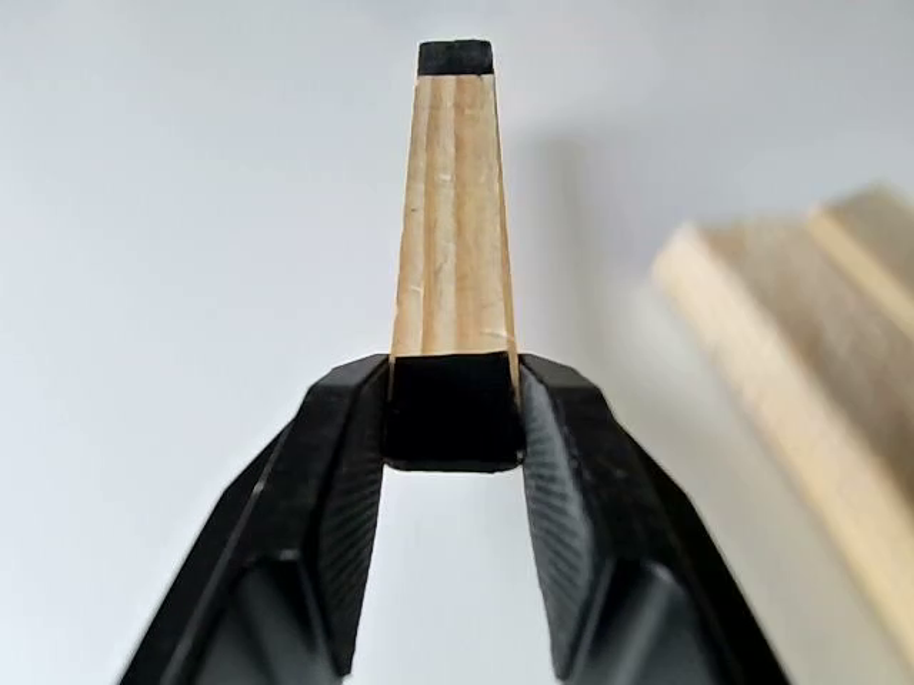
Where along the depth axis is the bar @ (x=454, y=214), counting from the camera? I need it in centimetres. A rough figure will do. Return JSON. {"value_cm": 12}
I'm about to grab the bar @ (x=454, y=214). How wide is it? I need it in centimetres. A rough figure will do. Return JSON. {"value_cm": 3}
